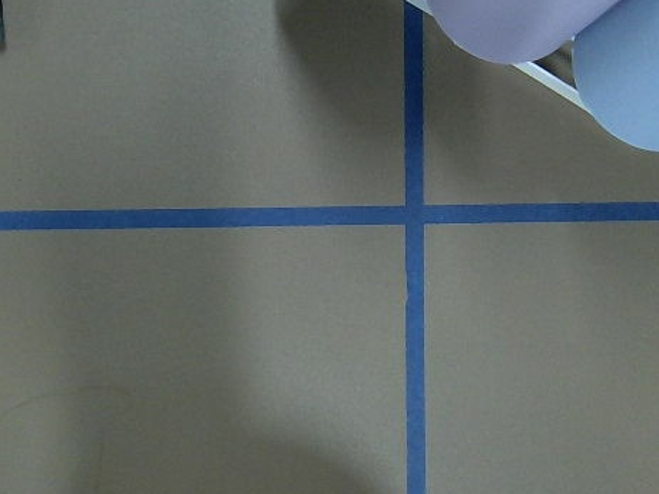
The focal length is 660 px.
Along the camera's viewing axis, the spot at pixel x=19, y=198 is 35.0 centimeters out.
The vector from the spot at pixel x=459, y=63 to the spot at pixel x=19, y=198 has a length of 24.5 centimeters.
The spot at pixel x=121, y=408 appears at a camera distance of 35.5 centimeters.
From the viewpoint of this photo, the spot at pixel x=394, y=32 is 35.2 centimeters away.
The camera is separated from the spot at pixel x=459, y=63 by 35.3 centimeters.
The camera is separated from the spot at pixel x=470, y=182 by 35.5 centimeters.
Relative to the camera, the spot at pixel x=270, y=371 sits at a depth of 35.6 centimeters.
